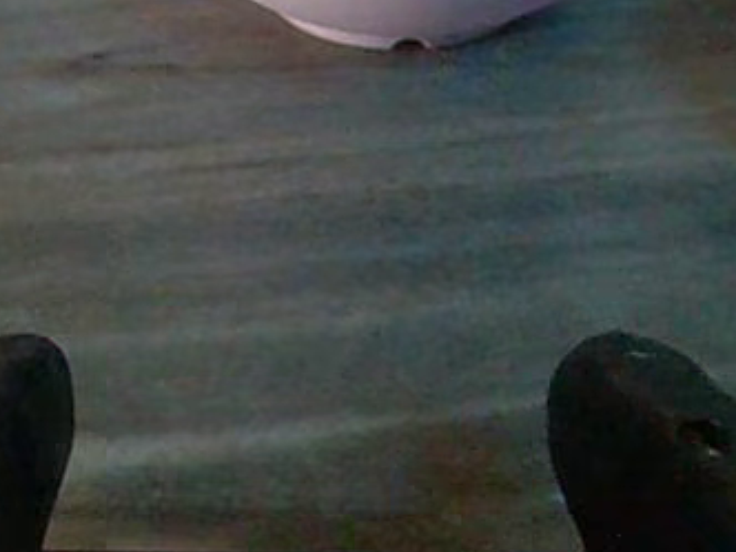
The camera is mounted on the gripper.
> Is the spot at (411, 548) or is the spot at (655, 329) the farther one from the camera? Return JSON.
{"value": "spot at (655, 329)"}
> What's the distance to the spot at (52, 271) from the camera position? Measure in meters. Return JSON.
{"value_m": 0.157}
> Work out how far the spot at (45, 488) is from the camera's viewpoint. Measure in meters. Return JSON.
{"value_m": 0.089}
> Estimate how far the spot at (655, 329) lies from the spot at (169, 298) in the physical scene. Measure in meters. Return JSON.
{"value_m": 0.081}
